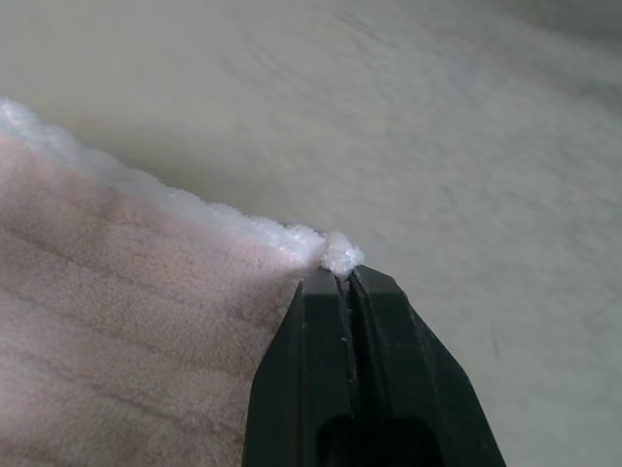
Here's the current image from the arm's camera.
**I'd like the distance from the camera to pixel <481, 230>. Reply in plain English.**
From where the picture was taken, pixel <481, 230> is about 11.3 cm away.

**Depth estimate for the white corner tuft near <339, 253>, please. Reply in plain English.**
From where the picture was taken, the white corner tuft near <339, 253> is about 9.9 cm away.

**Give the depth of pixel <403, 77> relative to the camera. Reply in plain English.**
In this image, the depth of pixel <403, 77> is roughly 13.2 cm.

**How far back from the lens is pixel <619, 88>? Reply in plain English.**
The camera sees pixel <619, 88> at a depth of 14.3 cm.

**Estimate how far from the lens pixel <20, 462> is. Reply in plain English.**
In camera coordinates, pixel <20, 462> has a depth of 7.5 cm.

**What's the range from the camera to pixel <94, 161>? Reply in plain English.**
Pixel <94, 161> is at a depth of 10.0 cm.

